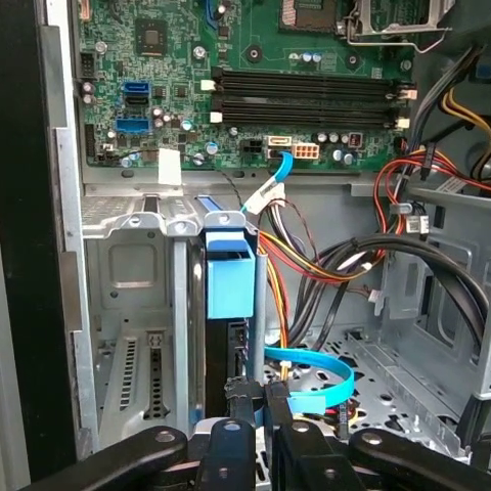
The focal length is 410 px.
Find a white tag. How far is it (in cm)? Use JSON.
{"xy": [169, 158], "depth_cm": 24.6}
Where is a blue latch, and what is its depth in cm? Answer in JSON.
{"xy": [230, 256], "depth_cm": 17.7}
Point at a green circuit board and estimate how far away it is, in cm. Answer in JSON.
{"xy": [148, 41], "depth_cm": 27.3}
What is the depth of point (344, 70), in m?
0.30
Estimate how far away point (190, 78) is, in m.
0.28
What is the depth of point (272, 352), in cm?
24.2
